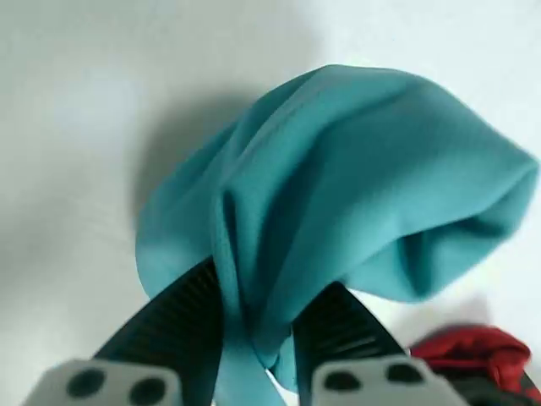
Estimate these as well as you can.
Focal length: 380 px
Q: Find the depth of point (123, 209). Answer in metres. Return JSON.
A: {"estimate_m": 0.226}
Q: Find the depth of point (475, 108). Answer in metres. Return JSON.
A: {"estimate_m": 0.244}
Q: Find the depth of point (51, 294). Answer in metres. Return JSON.
A: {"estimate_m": 0.228}
Q: Find the depth of point (447, 56). Answer in metres. Return JSON.
A: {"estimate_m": 0.237}
